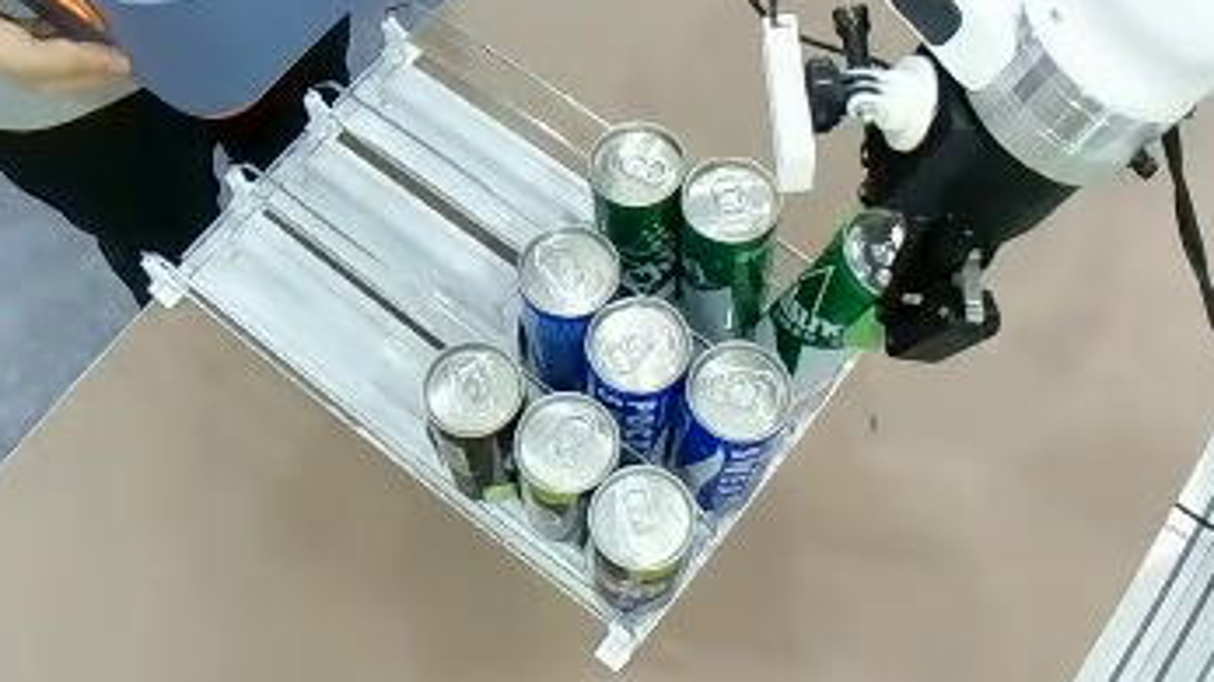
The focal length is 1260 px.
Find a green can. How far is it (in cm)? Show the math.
Position in the image: (729, 197)
Opposite edges: (680, 251), (771, 251)
Size in pixels = 771 − 680 = 91 px
Actual size ≈ 4.7 cm
Distance = focal length × actual size / size in pixels = 1260 × 4.7 / 91 = 65.1 cm
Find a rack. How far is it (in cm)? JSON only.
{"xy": [358, 257], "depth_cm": 78.4}
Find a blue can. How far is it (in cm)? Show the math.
Position in the image: (739, 386)
Opposite edges: (686, 425), (780, 435)
Size in pixels = √((780 − 686)² + (435 − 425)²) = 95 px
Actual size ≈ 4.5 cm
Distance = focal length × actual size / size in pixels = 1260 × 4.5 / 95 = 59.7 cm
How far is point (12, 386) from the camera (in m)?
1.736
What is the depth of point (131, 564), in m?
0.721
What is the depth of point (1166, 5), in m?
0.384
